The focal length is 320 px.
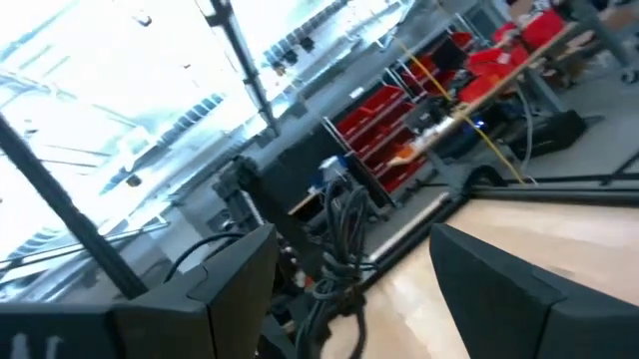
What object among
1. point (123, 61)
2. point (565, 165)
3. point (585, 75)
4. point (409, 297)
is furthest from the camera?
point (585, 75)

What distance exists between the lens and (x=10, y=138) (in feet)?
2.127

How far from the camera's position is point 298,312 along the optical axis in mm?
329

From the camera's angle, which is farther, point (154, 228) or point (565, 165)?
point (154, 228)

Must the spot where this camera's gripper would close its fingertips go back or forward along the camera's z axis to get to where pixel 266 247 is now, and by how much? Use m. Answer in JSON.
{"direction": "back", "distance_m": 0.020}

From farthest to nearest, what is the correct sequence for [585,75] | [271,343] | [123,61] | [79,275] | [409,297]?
1. [79,275]
2. [585,75]
3. [123,61]
4. [409,297]
5. [271,343]

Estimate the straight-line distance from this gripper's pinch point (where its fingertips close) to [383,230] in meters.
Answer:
3.449

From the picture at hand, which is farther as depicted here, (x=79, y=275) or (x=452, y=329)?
(x=79, y=275)

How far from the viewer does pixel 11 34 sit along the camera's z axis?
190.6 cm

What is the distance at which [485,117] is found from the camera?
3417 mm

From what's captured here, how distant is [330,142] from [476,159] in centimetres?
163.9

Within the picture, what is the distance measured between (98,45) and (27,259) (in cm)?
249.4

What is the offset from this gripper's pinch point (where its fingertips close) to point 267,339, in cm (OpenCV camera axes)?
(-6.3, 13.8, 20.6)

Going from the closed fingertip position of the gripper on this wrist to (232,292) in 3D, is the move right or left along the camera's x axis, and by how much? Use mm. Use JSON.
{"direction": "left", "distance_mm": 29}

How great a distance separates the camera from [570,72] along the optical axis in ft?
11.081

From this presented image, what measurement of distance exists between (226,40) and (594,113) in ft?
9.699

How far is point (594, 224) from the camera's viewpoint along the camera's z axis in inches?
15.74

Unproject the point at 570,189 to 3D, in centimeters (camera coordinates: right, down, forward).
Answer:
(37.0, 1.4, 47.2)

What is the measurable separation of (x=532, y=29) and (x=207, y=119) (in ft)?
11.252

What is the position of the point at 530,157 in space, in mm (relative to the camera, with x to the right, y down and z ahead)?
(1820, -205, 2770)

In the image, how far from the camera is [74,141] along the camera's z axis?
9.713ft

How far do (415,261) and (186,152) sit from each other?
384.9cm

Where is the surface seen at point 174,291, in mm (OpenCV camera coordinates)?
(-28, 21, 61)

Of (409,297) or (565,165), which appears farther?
(565,165)

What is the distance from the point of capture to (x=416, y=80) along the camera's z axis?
4007 mm

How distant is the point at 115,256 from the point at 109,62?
246.4cm

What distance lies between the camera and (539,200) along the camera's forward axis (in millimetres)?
535
